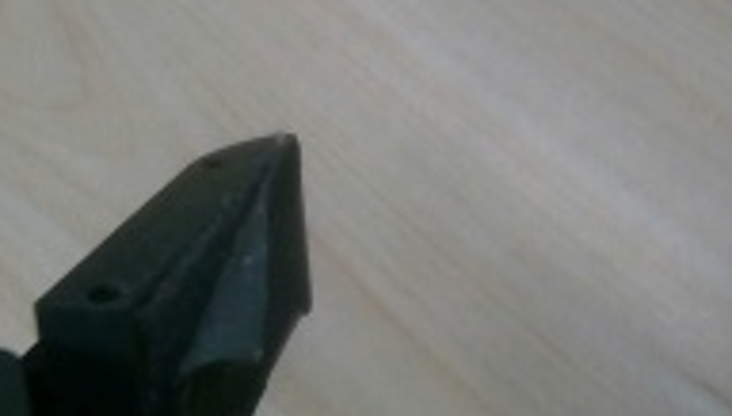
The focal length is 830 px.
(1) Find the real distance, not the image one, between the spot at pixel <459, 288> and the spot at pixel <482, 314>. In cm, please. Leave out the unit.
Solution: 0.6
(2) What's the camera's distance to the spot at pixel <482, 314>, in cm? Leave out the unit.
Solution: 13.7
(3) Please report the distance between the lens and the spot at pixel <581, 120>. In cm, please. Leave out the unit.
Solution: 14.4
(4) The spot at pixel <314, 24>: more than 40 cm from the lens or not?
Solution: no
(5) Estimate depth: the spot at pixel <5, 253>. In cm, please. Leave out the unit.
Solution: 16.2
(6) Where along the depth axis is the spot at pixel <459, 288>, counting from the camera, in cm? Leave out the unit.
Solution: 13.9
